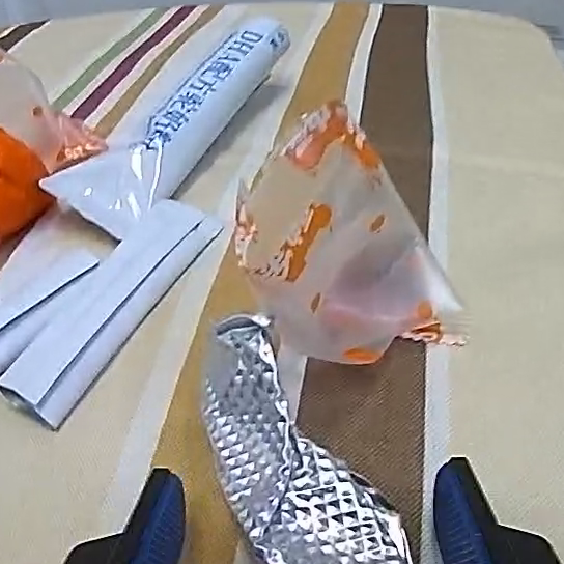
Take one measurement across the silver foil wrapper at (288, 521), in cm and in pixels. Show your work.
Real size ≈ 2.5 cm
Edges: (251, 547), (358, 475)
Size in pixels = √((358 − 251)² + (547 − 475)²) = 129 px
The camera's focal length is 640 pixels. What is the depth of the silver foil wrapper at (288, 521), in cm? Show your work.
Distance = focal length × real size ÷ size in pixels = 640 × 2.5 ÷ 129 = 12.4 cm
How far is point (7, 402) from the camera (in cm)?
15.6
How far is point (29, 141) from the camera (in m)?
0.21
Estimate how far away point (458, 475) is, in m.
0.11
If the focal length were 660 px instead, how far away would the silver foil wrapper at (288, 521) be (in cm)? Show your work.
Distance = focal length × real size ÷ size in pixels = 660 × 2.5 ÷ 129 = 12.8 cm
